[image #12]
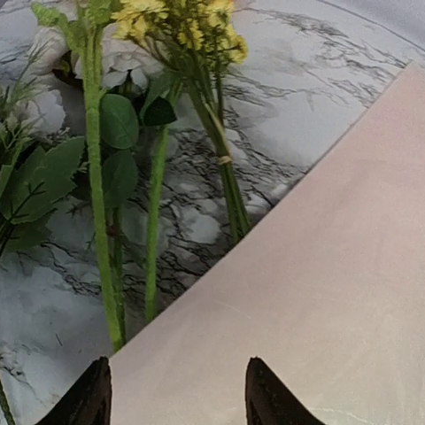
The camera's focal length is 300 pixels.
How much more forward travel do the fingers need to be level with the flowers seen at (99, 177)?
approx. 10 cm
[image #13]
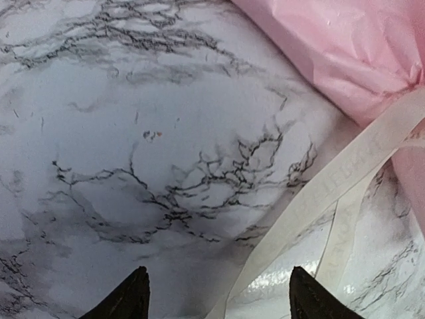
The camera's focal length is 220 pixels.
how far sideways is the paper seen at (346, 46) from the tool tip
right 8 cm
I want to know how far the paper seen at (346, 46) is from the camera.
approx. 12 cm
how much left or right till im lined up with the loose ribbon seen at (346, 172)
right 8 cm
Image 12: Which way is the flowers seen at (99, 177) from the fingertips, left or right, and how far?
left 5 cm
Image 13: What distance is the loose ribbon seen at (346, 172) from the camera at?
approx. 13 cm
